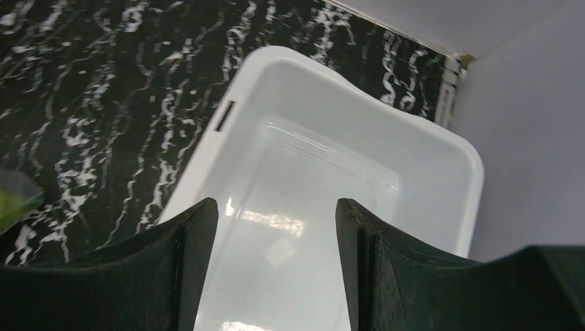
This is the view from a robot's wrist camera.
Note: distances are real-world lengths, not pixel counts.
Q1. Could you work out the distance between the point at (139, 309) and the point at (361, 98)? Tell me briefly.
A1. Straight line: 32.9 cm.

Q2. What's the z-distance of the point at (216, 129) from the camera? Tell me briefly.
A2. Roughly 30.5 cm.

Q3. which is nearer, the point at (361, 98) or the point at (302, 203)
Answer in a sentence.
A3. The point at (361, 98) is closer to the camera.

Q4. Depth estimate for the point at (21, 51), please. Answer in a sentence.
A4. The point at (21, 51) sits about 41.4 cm away.

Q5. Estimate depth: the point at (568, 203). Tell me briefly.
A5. Roughly 32.8 cm from the viewpoint.

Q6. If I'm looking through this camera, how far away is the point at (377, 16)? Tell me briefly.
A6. About 55.8 cm from the camera.

